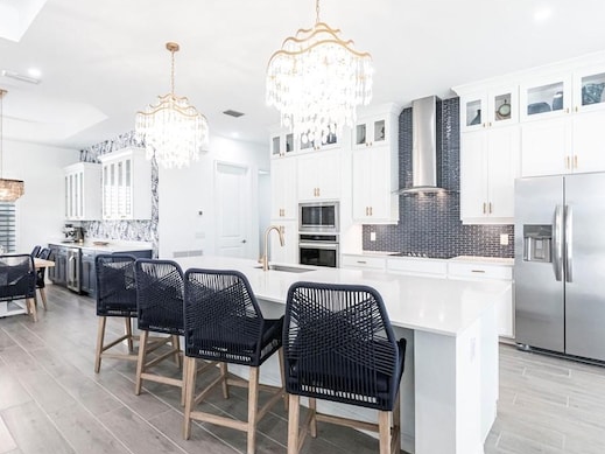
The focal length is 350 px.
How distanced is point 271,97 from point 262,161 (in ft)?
17.3

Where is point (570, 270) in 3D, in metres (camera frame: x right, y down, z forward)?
(2.47, 0.40, 3.34)

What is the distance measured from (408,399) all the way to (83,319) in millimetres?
4400

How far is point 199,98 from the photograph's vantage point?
4437 millimetres

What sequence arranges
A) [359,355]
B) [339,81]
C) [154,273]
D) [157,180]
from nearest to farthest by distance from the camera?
[359,355] → [339,81] → [154,273] → [157,180]

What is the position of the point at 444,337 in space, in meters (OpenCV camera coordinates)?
(0.61, 0.48, 1.55)

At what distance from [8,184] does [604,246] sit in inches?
287

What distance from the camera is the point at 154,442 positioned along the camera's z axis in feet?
6.72

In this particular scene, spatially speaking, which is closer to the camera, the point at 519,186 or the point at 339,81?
the point at 339,81

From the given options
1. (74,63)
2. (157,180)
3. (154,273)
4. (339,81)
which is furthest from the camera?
(157,180)

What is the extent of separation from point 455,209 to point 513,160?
2.82ft

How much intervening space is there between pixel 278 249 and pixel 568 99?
411cm

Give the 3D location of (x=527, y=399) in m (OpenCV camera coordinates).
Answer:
(1.63, 1.25, 2.63)

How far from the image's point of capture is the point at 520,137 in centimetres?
380

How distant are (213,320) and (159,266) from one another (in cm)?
66

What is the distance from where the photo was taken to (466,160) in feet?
13.6

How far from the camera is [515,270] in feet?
11.9

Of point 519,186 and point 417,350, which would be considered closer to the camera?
point 417,350

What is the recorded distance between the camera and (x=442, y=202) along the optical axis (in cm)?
455

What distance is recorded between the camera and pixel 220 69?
11.7 ft

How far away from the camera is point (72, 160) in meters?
7.57

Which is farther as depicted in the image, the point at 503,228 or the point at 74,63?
the point at 503,228

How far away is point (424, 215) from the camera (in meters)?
4.69
